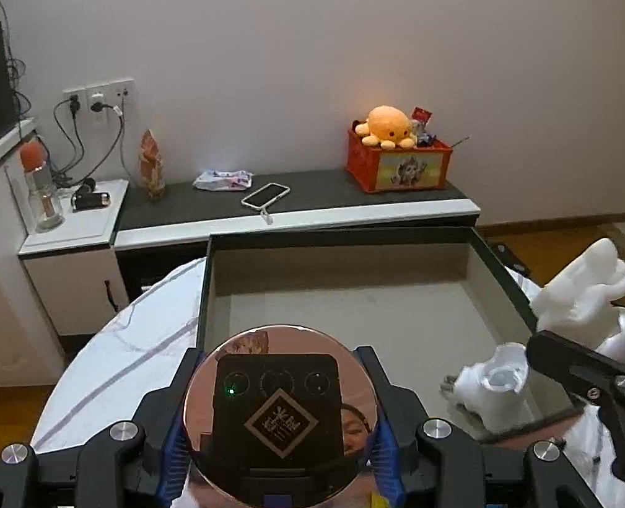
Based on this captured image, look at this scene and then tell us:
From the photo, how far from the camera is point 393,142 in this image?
115.9 cm

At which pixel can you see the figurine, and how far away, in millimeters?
(588, 294), 121 millimeters

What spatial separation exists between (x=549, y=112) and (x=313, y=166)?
1.212m

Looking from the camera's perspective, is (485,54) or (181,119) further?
(485,54)

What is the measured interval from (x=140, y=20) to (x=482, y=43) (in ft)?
4.062

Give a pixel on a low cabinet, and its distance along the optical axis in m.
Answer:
(285, 204), 1.143 m

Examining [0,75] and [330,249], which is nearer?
[330,249]

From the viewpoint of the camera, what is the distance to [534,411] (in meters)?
0.260

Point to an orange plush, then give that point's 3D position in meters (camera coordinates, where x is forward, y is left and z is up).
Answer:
[387,124], at (1.133, -0.240, 0.404)

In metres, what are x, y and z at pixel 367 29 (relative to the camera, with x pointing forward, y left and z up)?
(1.117, -0.199, 0.751)

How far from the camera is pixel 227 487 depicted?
75 mm

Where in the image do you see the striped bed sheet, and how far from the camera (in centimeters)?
(99,365), 27.9 centimeters

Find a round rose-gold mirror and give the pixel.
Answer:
(279,418)

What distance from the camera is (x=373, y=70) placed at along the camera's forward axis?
1.210 metres

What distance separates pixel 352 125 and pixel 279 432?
1.336 metres

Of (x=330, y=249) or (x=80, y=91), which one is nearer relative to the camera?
(x=330, y=249)

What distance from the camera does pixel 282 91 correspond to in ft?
3.859

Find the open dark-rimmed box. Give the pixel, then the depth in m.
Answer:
(347, 238), 0.373 m

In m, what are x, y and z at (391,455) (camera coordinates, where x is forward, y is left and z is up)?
(0.074, -0.018, -0.044)

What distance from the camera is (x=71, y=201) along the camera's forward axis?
0.995m

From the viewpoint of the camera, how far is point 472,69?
1.291 m

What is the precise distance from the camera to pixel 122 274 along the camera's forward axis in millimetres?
985

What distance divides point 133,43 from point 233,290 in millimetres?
1004
